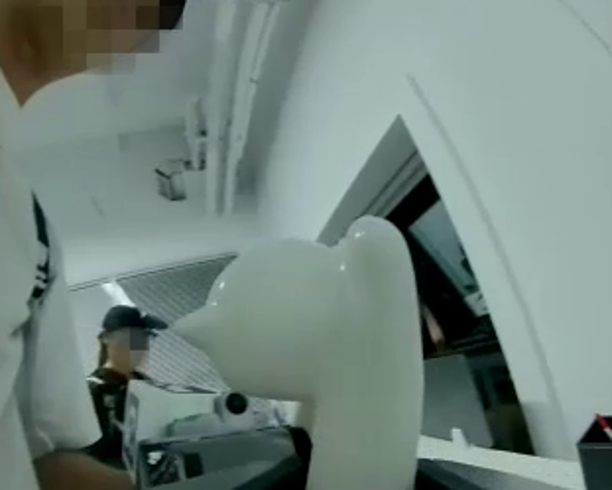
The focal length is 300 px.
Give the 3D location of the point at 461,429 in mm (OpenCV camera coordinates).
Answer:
(365, 438, 555)

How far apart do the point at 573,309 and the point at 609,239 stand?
0.568 feet

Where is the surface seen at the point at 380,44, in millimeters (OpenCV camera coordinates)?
(245, -749, 1001)

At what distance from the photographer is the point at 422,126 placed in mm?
847

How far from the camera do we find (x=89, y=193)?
2770 millimetres

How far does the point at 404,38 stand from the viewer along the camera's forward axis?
2.913 feet

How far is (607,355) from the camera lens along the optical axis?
389 mm

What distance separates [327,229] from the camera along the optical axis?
5.414ft

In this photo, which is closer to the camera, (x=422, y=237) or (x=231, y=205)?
(x=422, y=237)

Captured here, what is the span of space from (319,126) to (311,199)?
40.4 cm

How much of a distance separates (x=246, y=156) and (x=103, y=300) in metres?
1.967

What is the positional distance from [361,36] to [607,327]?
1.290m

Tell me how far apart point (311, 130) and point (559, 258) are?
1.393 metres

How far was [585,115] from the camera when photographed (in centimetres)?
42.5

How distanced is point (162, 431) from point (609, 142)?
770 mm

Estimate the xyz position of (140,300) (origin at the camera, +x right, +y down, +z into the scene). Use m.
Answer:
(-1.525, 0.455, 2.588)

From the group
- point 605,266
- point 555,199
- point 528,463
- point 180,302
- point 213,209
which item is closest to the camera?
point 528,463

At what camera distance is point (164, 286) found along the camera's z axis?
8.817ft

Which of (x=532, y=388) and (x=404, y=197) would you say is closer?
(x=532, y=388)

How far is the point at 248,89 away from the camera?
189.2cm

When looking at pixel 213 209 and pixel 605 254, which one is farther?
pixel 213 209

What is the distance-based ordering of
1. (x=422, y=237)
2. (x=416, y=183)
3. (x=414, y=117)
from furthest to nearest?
(x=422, y=237)
(x=416, y=183)
(x=414, y=117)

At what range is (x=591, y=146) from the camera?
1.386 ft
